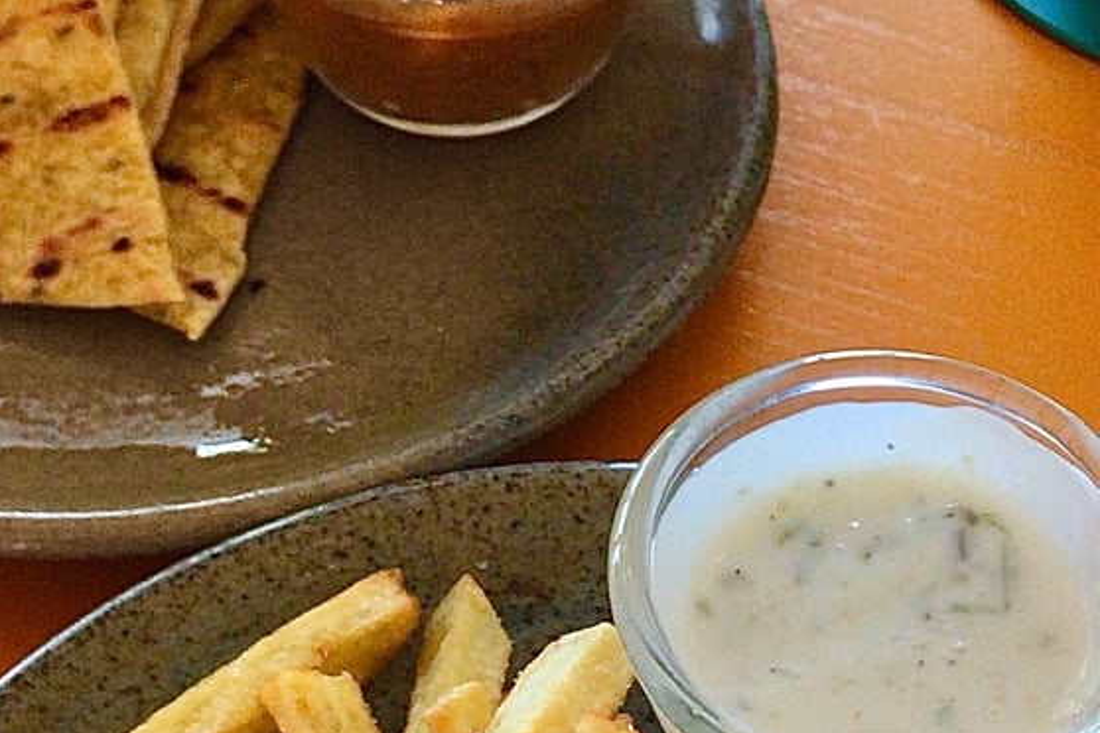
[INFO] camera range to the white creamy sauce at (886, 623): 0.402 metres
[INFO] range the white creamy sauce at (886, 623) to the small glass ramekin at (460, 34): 0.142 metres
